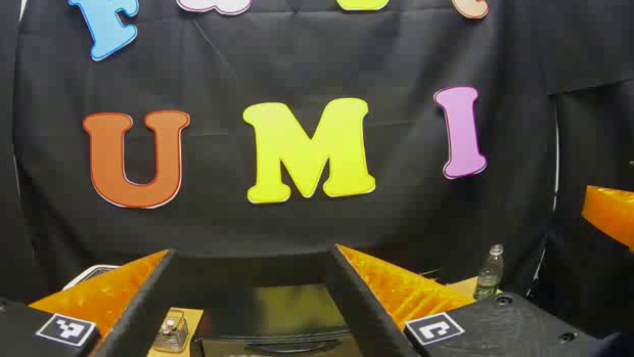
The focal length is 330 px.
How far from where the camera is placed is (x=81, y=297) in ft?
0.29

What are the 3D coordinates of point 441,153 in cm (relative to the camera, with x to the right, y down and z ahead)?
(33.6, -6.0, 83.5)

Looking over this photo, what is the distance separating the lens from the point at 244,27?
0.74 meters

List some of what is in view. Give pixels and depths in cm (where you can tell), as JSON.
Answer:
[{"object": "small glass jar", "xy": [171, 331]}, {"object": "black electric oven", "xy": [276, 344]}, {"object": "bottle", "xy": [490, 272], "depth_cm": 60.7}]

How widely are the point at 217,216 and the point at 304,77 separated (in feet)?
1.49

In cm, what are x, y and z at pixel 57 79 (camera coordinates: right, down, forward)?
(-71.4, -27.8, 65.2)

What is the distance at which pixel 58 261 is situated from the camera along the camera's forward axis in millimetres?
729

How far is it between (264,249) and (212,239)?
0.13 metres

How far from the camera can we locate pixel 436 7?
79.7 cm

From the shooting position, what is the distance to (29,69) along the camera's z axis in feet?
1.99

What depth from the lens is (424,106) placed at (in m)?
0.83

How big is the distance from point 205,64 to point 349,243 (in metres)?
0.64

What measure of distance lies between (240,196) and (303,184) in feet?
0.51

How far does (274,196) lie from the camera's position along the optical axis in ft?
2.58

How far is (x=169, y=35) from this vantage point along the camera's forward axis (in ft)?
2.32
